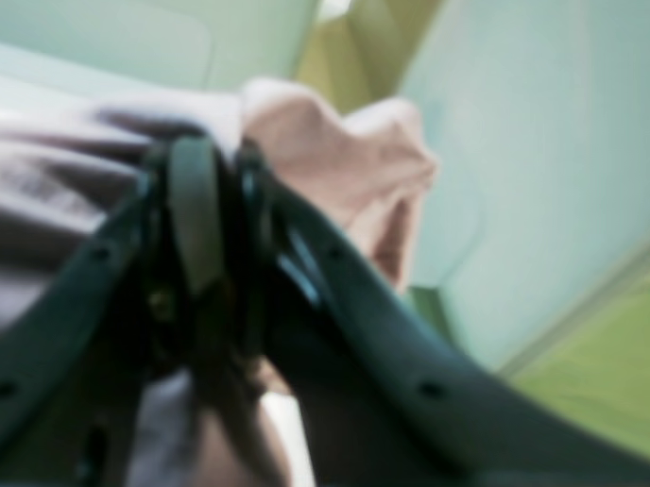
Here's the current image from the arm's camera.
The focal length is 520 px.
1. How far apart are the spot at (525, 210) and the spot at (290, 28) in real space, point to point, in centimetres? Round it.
32
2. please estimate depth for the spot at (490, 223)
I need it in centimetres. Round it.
48
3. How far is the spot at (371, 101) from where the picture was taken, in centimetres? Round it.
77
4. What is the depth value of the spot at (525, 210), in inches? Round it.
17
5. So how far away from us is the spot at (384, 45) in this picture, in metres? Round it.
0.76
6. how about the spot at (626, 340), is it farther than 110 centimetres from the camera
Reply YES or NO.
NO.
